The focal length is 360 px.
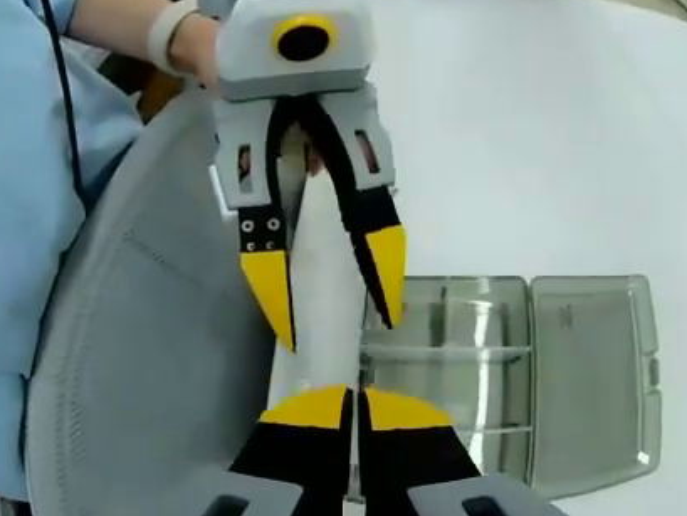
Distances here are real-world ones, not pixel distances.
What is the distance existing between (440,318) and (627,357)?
0.516 ft

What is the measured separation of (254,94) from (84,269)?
6.76 inches

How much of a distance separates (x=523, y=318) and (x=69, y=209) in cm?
32.2

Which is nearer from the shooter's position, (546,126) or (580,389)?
(580,389)

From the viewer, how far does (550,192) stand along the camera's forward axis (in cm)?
29.7

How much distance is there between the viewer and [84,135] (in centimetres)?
18.8

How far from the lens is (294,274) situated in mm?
318

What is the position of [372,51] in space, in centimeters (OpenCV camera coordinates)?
(1.3, -9.7, 14.7)

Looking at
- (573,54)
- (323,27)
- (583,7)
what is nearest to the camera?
(323,27)

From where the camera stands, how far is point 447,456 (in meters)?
0.069

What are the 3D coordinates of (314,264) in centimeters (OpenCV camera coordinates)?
(-2.6, 0.6, 31.8)

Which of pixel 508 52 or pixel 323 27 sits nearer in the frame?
pixel 323 27

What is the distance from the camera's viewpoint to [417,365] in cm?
26.1

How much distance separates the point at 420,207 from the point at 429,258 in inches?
2.05

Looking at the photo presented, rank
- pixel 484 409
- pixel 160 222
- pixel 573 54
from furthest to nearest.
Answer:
1. pixel 573 54
2. pixel 160 222
3. pixel 484 409

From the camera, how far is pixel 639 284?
0.693ft

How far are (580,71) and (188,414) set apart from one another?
0.605 meters

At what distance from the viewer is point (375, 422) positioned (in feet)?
0.287

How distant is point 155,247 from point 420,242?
22.2cm

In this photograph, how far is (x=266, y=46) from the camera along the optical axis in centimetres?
12.8

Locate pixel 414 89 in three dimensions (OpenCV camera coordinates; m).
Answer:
(0.086, -0.204, 0.393)

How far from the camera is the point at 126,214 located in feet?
0.755
